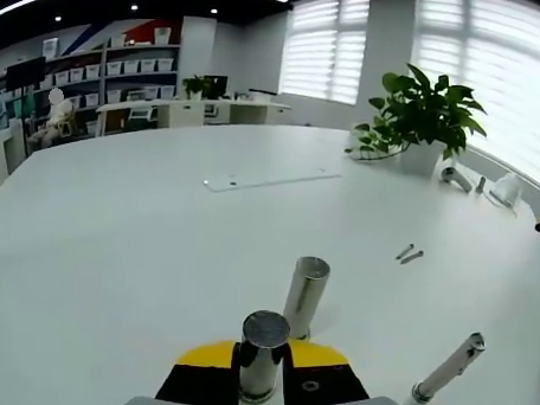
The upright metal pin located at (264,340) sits 9 cm from the camera.
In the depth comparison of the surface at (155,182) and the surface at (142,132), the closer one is the surface at (155,182).
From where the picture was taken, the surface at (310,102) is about 346 cm away.
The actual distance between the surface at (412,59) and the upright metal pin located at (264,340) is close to 300 cm.
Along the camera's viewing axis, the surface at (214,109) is 419 cm out.
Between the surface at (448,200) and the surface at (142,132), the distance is 95 cm.
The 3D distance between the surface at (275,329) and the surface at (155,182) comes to 35 cm.
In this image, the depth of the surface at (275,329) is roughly 9 cm.
